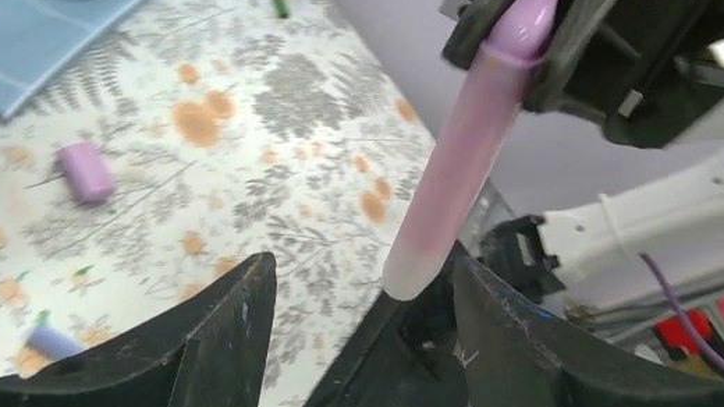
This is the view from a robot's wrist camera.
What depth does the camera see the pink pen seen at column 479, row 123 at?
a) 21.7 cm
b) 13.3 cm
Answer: b)
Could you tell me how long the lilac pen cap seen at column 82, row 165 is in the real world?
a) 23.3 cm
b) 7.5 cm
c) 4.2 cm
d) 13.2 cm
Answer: c)
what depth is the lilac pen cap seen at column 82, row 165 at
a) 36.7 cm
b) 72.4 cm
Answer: a)
